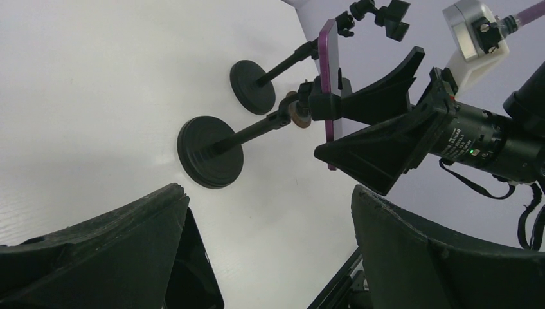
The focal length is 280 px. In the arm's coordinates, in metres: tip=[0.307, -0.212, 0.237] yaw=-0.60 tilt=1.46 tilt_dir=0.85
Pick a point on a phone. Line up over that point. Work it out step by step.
Phone: at (328, 37)
Where the gripper would land: (107, 246)
Gap right in the picture ~ 0.052 m
Gap up in the picture ~ 0.158 m
Picture right, in the arm's axes = (cos(yaw), sin(yaw)) = (cos(-0.60), sin(-0.60)) = (0.825, -0.565)
Picture up, in the arm's axes = (-sin(yaw), cos(yaw)) = (0.565, 0.825)
Move = gap right * picture right + gap up * picture up = 0.052 * (0.825, -0.565) + 0.158 * (0.565, 0.825) = (0.132, 0.101) m
New position = tip + move = (0.307, -0.212) + (0.132, 0.101) = (0.439, -0.111) m
Distance to move = sqrt(0.132**2 + 0.101**2) = 0.166 m
Already lined up (within 0.02 m)? 0.166 >= 0.02, so no
